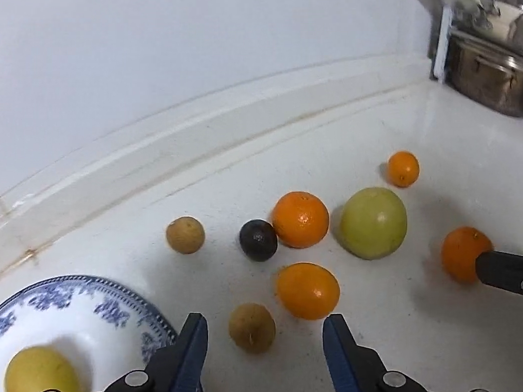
Operator: Pushing the steel pot @ (492, 77) from its left side in the image, would it travel toward the edge or the middle of the photo?
Robot: the edge
Operator: Would 'it's to the left of the dark purple fruit @ (258, 238)' be a correct hint for locating the big green fruit @ (372, 231) in this photo?
Robot: no
